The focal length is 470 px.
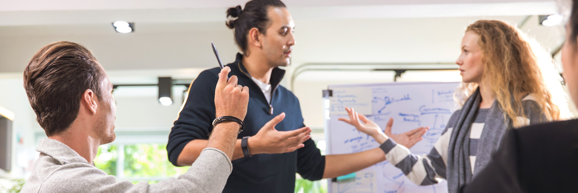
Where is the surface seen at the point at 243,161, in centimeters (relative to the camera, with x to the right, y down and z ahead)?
(-18, 25, 181)

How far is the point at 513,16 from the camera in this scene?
4.13 m

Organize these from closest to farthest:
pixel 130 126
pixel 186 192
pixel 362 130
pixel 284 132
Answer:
pixel 186 192 → pixel 284 132 → pixel 362 130 → pixel 130 126

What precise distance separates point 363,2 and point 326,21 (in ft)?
4.33

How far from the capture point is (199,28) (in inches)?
162

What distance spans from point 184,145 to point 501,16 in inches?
135

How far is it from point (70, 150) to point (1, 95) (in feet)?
16.2

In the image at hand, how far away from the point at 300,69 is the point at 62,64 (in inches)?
180

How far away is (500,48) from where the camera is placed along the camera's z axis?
77.8 inches

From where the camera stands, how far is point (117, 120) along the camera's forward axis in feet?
22.2

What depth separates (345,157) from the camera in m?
2.30

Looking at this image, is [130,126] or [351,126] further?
[130,126]

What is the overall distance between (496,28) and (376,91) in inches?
41.8

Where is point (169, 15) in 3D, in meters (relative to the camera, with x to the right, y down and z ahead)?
(-0.76, -0.52, 3.01)

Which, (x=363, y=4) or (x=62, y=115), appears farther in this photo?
(x=363, y=4)

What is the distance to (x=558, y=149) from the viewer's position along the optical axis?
0.56m

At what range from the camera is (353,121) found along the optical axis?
7.91 ft

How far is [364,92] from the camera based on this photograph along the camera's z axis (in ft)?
9.80

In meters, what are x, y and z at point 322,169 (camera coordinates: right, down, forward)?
(0.16, 0.35, 2.25)

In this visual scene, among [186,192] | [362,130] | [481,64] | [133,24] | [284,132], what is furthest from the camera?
[133,24]

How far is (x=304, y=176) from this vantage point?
2.25 m

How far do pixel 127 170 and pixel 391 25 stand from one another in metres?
4.72

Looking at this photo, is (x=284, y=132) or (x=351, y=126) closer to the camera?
(x=284, y=132)
